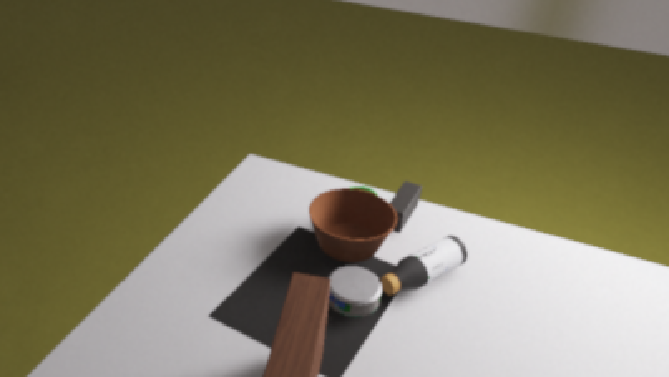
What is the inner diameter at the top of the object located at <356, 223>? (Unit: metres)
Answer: 0.148
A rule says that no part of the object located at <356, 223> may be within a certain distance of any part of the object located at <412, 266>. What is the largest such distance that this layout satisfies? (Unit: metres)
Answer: 0.044
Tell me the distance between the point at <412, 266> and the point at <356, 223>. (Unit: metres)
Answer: 0.188
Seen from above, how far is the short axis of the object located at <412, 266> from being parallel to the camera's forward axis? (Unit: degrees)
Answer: 40
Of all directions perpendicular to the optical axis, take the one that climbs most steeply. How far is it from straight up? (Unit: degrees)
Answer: 33
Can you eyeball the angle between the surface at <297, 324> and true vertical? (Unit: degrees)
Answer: 90
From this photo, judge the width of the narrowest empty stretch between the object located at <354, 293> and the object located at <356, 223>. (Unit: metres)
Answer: 0.034
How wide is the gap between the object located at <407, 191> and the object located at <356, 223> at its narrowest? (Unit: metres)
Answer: 0.010
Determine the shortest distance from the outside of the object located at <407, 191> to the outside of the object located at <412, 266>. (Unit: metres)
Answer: 0.079
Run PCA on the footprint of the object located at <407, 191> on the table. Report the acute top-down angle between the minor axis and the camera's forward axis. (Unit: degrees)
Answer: 65
